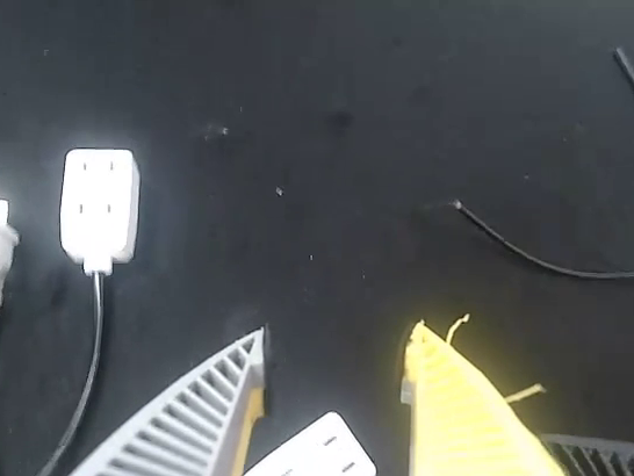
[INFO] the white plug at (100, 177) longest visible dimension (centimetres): 6.2
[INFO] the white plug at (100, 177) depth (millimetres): 257
